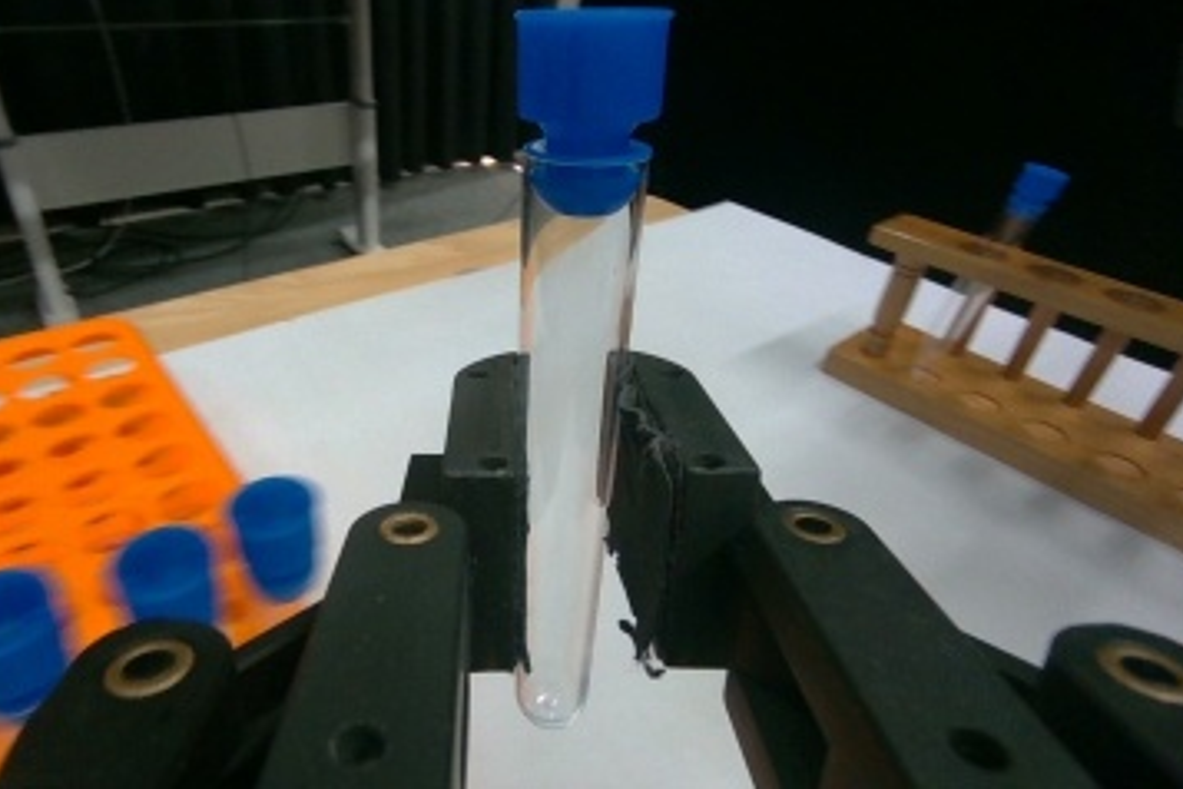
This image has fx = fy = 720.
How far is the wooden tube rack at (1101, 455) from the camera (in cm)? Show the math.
Physical span: about 8.8 cm
Edges: (1005, 458), (1095, 277)
Span in the image = sqrt((1095 - 1005)^2 + (458 - 277)^2) = 202 px
Depth = focal length * physical span / span in the image = 720 * 8.8 / 202 = 31.4 cm
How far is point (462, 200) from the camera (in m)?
2.265
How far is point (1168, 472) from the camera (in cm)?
32.1
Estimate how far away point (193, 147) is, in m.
1.577
